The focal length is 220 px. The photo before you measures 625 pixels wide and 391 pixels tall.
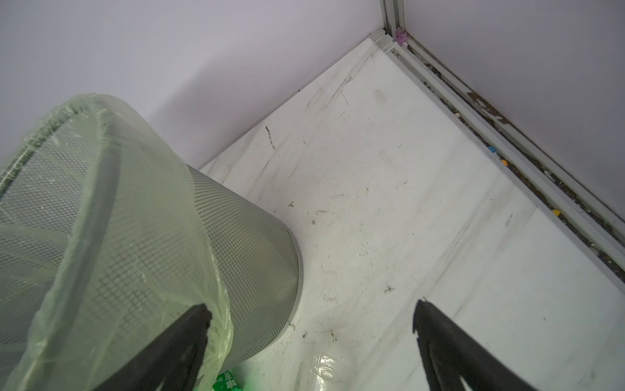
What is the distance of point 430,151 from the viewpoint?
32.4 cm

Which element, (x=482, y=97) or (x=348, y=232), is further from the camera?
(x=482, y=97)

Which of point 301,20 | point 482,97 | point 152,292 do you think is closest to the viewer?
point 152,292

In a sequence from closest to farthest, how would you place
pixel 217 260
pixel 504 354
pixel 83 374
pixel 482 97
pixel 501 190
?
pixel 83 374, pixel 217 260, pixel 504 354, pixel 501 190, pixel 482 97

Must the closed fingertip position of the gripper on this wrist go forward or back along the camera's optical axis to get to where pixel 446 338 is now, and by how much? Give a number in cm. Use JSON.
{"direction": "back", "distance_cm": 2.2}

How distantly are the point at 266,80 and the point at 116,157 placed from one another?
0.399 metres

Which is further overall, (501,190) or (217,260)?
(501,190)

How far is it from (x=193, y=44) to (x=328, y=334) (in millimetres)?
484

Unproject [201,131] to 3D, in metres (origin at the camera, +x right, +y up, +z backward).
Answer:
(-0.249, 0.130, -0.511)

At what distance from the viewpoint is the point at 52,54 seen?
322 millimetres

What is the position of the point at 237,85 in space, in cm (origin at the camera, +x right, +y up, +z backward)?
(-15.0, 20.6, -45.8)

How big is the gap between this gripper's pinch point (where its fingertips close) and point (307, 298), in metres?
0.260

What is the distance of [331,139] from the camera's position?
16.11 inches

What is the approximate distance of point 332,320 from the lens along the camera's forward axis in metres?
0.309

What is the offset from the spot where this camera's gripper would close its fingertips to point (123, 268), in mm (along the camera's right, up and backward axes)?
(-99, 12, -21)

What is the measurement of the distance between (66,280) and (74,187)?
0.753 feet

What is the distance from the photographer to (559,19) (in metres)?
0.212

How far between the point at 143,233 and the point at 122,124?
7.2cm

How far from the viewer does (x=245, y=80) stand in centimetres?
45.6

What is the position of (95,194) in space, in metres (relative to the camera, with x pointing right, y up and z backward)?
(-0.112, -0.002, -0.115)

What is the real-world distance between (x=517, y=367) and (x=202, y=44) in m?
0.587

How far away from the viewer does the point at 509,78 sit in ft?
0.974

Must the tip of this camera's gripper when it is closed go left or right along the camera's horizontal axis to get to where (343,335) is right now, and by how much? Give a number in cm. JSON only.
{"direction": "right", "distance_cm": 4.7}

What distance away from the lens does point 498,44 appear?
0.286m

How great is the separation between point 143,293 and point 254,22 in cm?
42.1

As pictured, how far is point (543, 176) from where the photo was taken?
0.296m

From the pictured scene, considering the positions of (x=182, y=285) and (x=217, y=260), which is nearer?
(x=182, y=285)
